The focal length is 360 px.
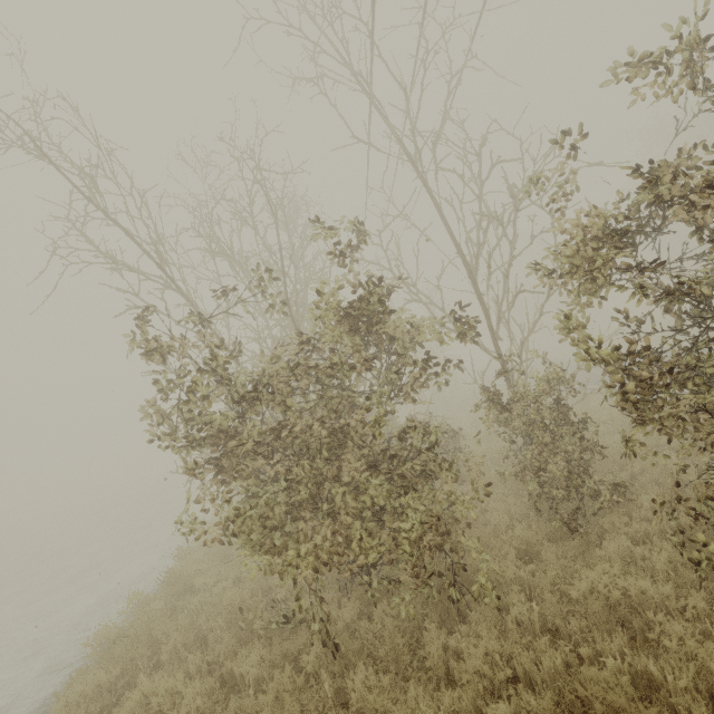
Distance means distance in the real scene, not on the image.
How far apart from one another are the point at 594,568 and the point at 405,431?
122 inches

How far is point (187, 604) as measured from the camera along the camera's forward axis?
7836 millimetres

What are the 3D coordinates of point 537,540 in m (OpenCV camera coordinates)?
(3.09, 3.15, 6.12)

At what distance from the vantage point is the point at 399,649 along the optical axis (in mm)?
4617

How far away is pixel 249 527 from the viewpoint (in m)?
4.64

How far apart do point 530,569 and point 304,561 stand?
3.69 metres

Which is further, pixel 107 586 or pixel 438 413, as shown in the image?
pixel 438 413

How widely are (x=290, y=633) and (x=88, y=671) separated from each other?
14.1 ft

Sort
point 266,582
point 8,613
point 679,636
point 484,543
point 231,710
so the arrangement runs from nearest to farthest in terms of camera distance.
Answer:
point 679,636
point 231,710
point 484,543
point 266,582
point 8,613

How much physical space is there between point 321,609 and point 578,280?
5.04m

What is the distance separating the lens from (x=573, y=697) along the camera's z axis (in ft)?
11.4

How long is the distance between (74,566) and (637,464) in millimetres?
22252

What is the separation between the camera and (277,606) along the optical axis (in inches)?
265

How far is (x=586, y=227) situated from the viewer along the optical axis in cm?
360

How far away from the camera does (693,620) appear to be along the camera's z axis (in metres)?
3.92

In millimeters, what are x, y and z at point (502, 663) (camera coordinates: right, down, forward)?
(1594, 3353, 3908)

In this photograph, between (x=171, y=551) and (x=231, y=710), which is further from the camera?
(x=171, y=551)

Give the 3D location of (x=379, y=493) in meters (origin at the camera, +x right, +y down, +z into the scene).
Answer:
(0.29, 1.73, 4.51)

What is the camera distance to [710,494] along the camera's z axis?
134 inches

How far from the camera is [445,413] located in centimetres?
2020

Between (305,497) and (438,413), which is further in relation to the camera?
(438,413)

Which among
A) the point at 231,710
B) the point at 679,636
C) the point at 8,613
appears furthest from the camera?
the point at 8,613
